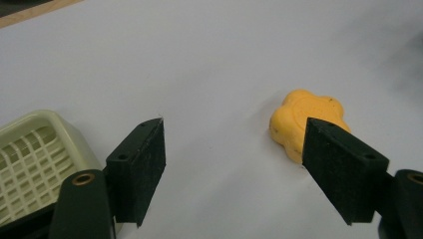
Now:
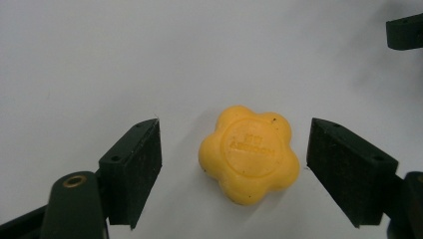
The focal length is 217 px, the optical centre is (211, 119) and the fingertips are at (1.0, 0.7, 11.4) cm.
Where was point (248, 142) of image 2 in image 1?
[312, 112]
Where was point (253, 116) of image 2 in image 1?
[315, 96]
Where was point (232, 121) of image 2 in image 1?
[300, 98]
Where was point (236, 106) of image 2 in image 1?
[301, 89]
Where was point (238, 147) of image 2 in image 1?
[305, 114]
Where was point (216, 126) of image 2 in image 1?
[286, 101]
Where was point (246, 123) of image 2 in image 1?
[310, 100]
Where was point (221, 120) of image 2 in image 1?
[290, 97]
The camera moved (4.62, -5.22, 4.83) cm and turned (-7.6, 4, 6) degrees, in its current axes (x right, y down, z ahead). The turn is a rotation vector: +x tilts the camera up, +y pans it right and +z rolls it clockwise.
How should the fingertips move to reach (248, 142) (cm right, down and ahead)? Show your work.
Same point in image 1: (312, 112)
Lens distortion: small
With the camera's turn undone = (312, 112) rotated by (7.6, -4, -6) degrees = (293, 74)
Shift in y = 74 - 142 = -68 px
Pixels from centre = 74 - 119 = -45 px
Depth = (focal length * move down - pixels from centre * move ahead) / shift = (217 * (-5.22) - (-45) * 4.83) / (-68) = (-1132.74 - (-217.35)) / (-68) = -915.39 / (-68) = 13.5 cm
Right of the camera = (x - centre x) * depth / focal length = (248 - 211) * 13.5 / 217 = 2.3 cm
Down from the camera = (y - centre y) * depth / focal length = (142 - 119) * 13.5 / 217 = 1.4 cm
Offset = (right, down, depth) - fingertips = (2.3, 1.4, 13.5) - (1.0, 0.7, 11.4) = (1.3, 0.7, 2.1) cm
Would closing now pinch that exact spot? no
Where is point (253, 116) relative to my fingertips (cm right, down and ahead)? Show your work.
Same point in image 1: (315, 96)
Lens distortion: small
With the camera's turn undone = (315, 96) rotated by (7.6, -4, -6) degrees = (295, 57)
Shift in y = 57 - 116 = -59 px
Pixels from centre = 57 - 119 = -62 px
Depth = (focal length * move down - pixels from centre * move ahead) / shift = (217 * (-5.22) - (-62) * 4.83) / (-59) = (-1132.74 - (-299.46)) / (-59) = -833.28 / (-59) = 14.1 cm
Right of the camera = (x - centre x) * depth / focal length = (253 - 211) * 14.1 / 217 = 2.7 cm
Down from the camera = (y - centre y) * depth / focal length = (116 - 119) * 14.1 / 217 = -0.2 cm
Offset = (right, down, depth) - fingertips = (2.7, -0.2, 14.1) - (1.0, 0.7, 11.4) = (1.7, -0.9, 2.7) cm
Would closing now pinch that exact spot? no
